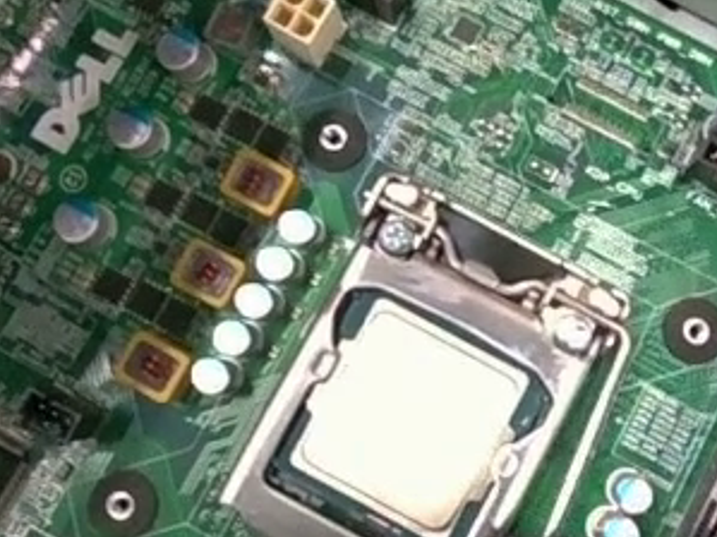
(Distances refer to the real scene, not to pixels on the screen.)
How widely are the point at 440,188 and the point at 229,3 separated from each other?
0.177ft

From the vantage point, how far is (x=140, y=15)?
18.7 cm

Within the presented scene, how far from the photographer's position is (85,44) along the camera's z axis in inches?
7.38

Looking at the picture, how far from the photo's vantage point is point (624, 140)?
0.173 meters

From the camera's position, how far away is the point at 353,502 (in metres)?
0.166

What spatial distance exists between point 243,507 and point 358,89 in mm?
78

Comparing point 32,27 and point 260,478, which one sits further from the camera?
point 32,27

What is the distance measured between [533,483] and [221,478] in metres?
0.055

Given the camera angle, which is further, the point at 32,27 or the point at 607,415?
the point at 32,27

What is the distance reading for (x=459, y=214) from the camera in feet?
0.571

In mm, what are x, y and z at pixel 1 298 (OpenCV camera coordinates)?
(-65, 5, 183)

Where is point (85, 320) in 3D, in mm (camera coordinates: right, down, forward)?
(-49, 9, 180)

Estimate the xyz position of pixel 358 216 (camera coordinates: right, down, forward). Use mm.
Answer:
(0, -10, 176)

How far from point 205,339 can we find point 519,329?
5.6 cm

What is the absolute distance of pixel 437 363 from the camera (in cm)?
16.6

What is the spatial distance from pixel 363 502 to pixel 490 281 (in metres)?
0.044

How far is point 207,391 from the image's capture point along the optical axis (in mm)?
168

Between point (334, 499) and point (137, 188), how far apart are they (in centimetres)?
6.8

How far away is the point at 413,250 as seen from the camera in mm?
174

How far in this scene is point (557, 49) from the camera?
0.177 m
